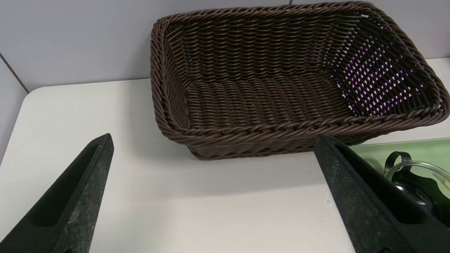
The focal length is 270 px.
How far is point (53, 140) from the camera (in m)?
0.38
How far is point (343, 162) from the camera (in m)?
0.10
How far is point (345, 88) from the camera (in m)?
0.39
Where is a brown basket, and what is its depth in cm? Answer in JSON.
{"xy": [273, 76], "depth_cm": 41.1}
